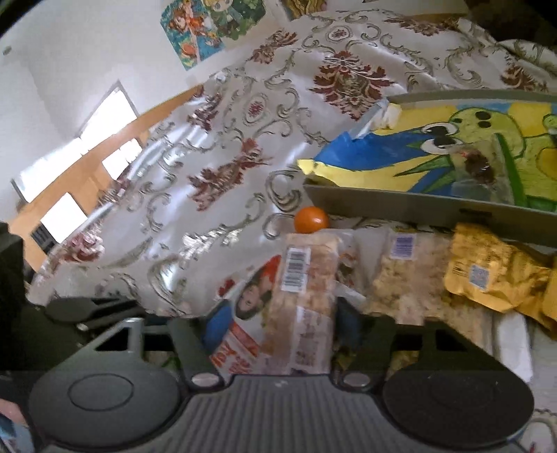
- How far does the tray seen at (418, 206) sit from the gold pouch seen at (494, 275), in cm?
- Somewhere around 7.9 cm.
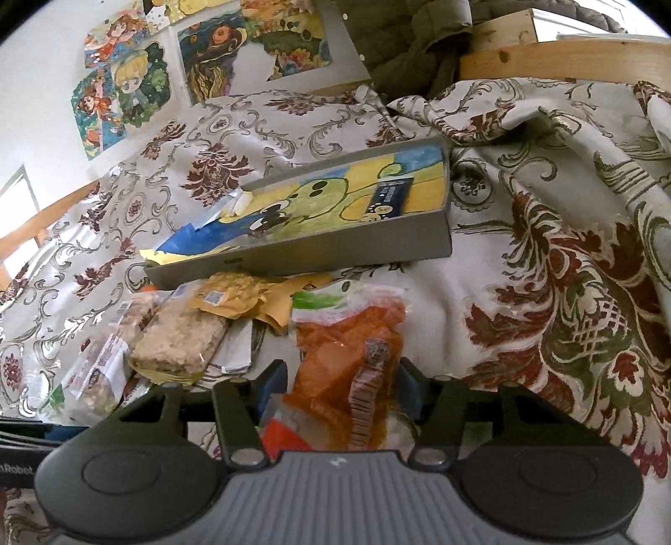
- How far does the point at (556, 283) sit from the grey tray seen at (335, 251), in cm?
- Somewhere around 15.4 cm.
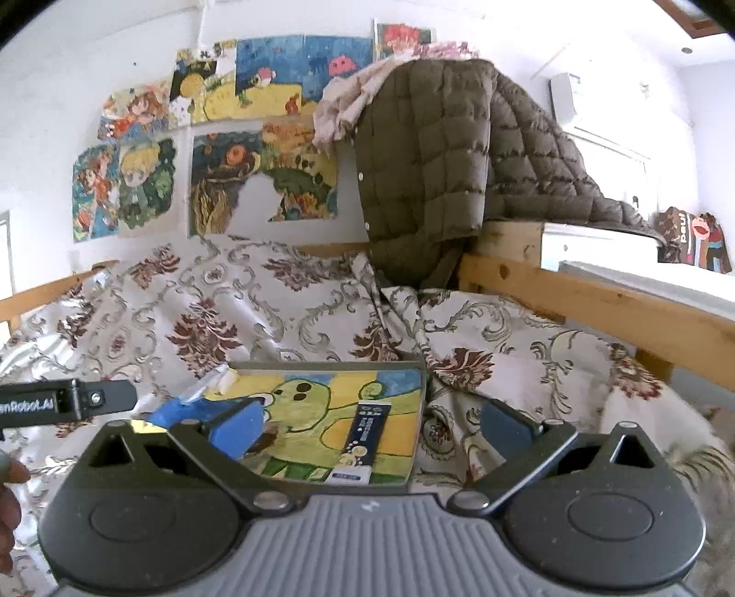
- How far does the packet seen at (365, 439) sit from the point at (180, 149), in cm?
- Somewhere around 117.6 cm.
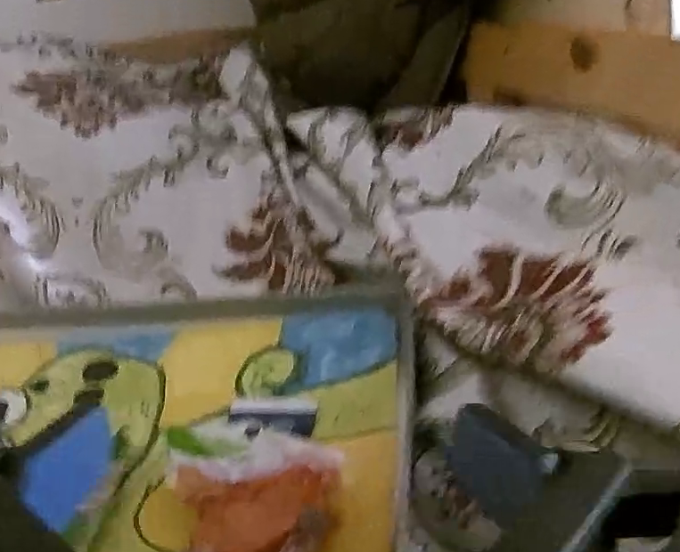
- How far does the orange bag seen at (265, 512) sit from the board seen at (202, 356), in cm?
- Somewhere around 16.5 cm.
